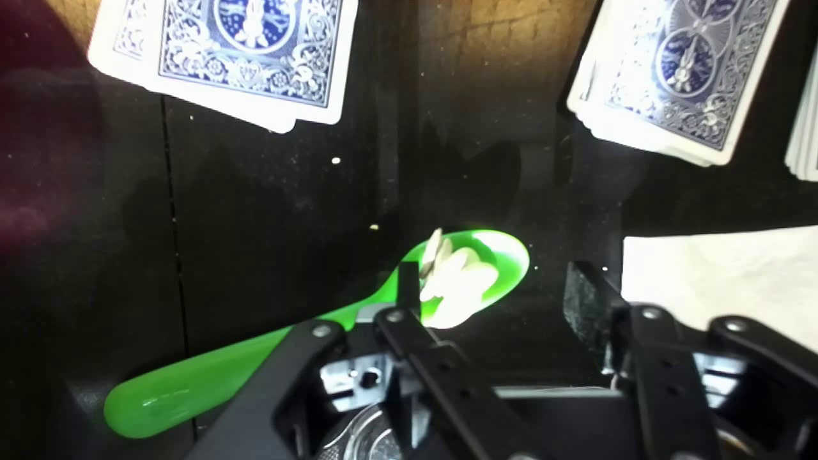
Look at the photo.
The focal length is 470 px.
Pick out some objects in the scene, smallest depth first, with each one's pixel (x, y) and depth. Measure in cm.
blue playing card: [129, 41], 15.1 cm
dark red object: [50, 115], 15.3 cm
blue playing card: [283, 50], 15.7 cm
green plastic spoon: [149, 404], 15.9 cm
blue playing card: [684, 69], 17.2 cm
white paper napkin: [770, 278], 20.0 cm

